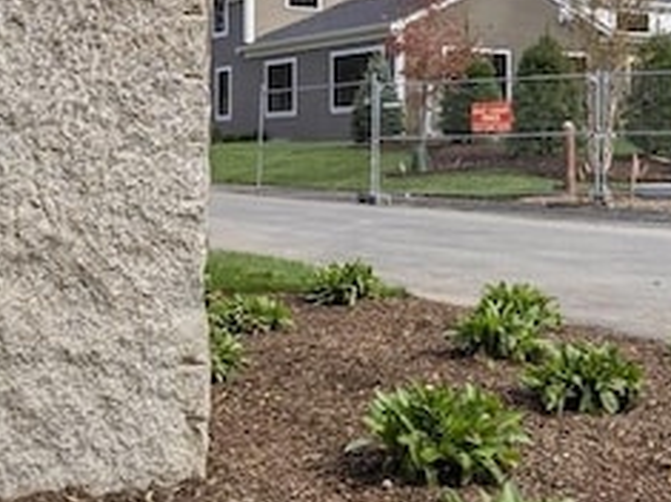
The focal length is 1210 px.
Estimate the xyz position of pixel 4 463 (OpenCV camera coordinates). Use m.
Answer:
(-1.02, 0.65, 3.70)

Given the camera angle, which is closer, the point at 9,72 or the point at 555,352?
the point at 9,72

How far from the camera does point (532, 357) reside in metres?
5.46

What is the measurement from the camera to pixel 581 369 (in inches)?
185

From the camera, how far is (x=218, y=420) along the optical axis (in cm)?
451

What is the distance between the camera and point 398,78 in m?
24.0

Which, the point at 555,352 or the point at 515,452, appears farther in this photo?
the point at 555,352

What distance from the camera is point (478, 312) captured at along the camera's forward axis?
18.6 feet

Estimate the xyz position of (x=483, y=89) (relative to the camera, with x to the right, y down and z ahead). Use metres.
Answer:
(2.53, -2.81, 21.41)

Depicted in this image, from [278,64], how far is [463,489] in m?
27.8

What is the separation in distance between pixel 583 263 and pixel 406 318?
4087mm

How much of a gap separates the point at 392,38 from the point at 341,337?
61.3 feet

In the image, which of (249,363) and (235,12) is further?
(235,12)

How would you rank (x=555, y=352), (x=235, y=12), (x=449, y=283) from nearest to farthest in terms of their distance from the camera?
(x=555, y=352), (x=449, y=283), (x=235, y=12)

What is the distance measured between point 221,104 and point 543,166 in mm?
13914

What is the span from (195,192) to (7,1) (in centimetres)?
83

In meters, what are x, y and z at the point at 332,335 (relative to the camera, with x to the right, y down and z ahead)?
(-0.03, 0.40, 6.03)

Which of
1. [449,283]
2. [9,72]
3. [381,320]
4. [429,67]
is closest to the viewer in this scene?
[9,72]

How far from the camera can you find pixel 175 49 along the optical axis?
3706 millimetres

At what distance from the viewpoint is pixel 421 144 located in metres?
20.6

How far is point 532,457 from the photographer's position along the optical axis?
4.12 m

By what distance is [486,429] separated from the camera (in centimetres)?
387

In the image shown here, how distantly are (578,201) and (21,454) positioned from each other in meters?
13.9
